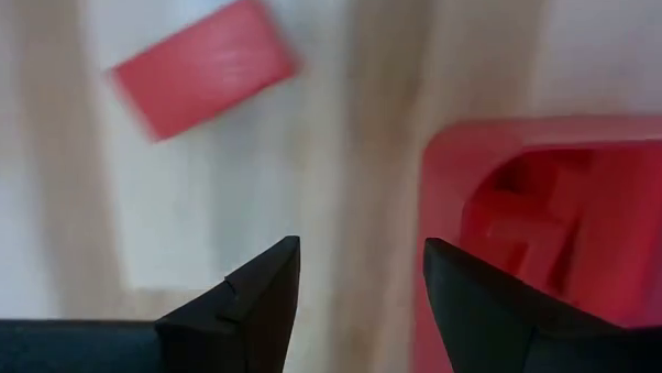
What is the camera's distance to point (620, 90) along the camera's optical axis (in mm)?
152

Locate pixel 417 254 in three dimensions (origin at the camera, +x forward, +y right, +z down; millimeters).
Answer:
(178, 43, 34)

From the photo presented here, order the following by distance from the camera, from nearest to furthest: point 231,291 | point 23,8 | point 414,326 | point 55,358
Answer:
1. point 55,358
2. point 231,291
3. point 23,8
4. point 414,326

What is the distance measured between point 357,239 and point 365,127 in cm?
5.5

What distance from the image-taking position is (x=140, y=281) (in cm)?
17.4

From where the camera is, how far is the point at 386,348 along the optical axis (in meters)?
0.20

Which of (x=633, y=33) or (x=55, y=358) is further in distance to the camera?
(x=633, y=33)

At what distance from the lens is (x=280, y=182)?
15.8 cm

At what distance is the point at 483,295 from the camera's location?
72 mm

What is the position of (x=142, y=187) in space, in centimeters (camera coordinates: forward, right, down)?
(15.5, -8.3, 0.0)

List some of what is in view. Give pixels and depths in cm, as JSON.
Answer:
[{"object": "small red block", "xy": [203, 66], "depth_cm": 12.4}]

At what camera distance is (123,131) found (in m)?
0.14

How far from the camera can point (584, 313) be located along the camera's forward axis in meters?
0.06

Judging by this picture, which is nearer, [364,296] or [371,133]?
[371,133]

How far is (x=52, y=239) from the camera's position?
162 millimetres

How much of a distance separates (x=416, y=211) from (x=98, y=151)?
0.464 ft

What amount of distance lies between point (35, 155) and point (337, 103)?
0.416 feet

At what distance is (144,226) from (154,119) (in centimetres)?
5.8
